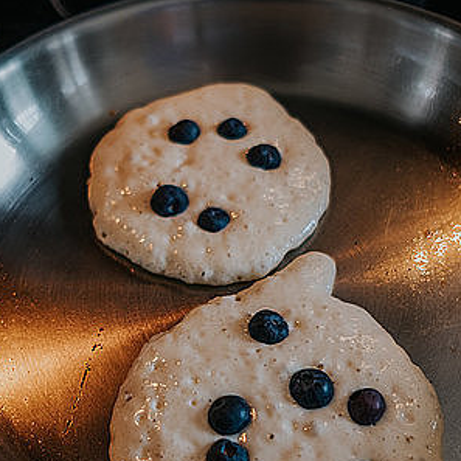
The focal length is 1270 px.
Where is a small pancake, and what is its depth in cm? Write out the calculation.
Position in the image: (210, 183)
Edges: (89, 193), (328, 177)
Size in the image = √((328 − 89)² + (193 − 177)²) = 240 px
Actual size ≈ 9.5 cm
Distance = focal length × actual size / size in the image = 1270 × 9.5 / 240 = 50.3 cm
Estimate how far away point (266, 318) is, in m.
0.452
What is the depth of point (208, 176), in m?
0.508
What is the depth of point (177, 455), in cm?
42.8
